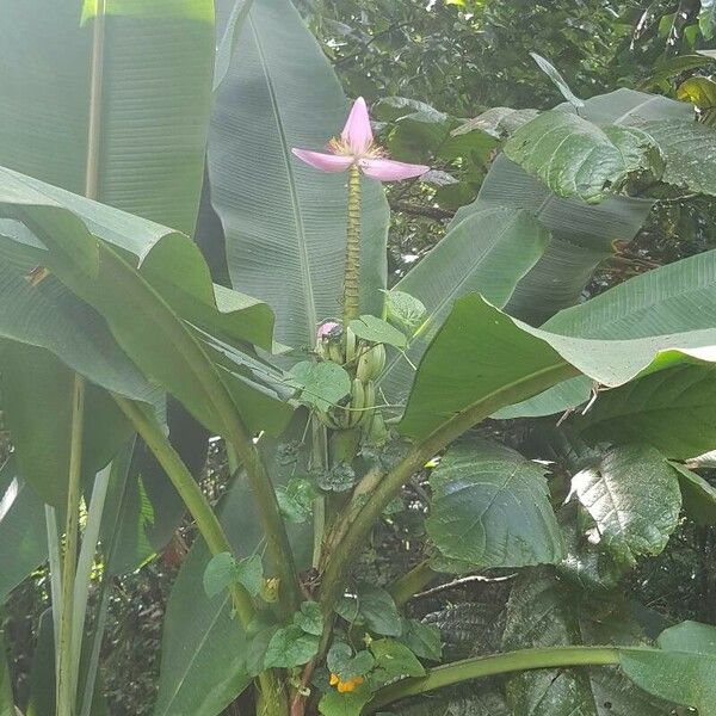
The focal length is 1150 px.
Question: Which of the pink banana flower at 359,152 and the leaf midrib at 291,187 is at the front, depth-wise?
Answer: The pink banana flower.

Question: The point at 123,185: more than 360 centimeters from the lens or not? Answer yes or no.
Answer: No.

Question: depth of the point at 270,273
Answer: 187 centimeters.

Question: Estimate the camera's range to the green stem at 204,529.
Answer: 166 centimeters.

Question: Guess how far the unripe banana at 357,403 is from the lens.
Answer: 161 centimeters.

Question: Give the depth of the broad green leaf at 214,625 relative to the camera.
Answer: 181 centimeters.

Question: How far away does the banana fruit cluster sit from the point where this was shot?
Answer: 161 centimeters.

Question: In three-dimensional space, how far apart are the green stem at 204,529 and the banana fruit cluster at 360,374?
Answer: 32 centimeters.

